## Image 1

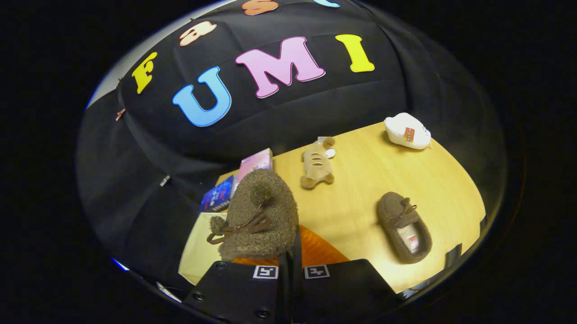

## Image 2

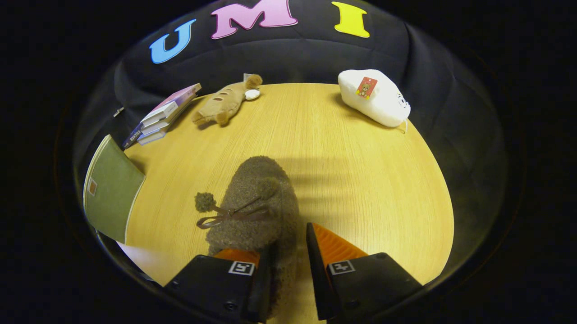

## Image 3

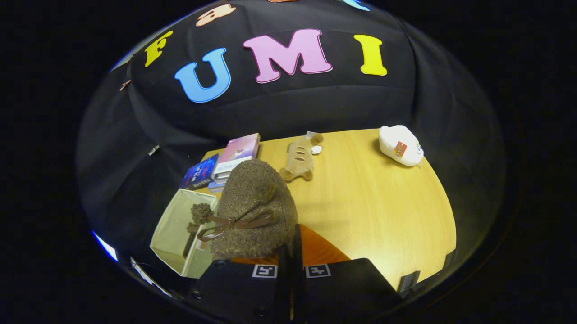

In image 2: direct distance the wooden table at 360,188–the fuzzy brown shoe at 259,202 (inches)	5.5
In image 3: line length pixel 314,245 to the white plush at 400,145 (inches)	17.9
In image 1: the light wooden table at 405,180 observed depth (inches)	14.1
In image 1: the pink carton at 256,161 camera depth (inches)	24.6
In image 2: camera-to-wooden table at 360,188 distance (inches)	7.6
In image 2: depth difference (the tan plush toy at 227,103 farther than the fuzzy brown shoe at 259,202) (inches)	7.1
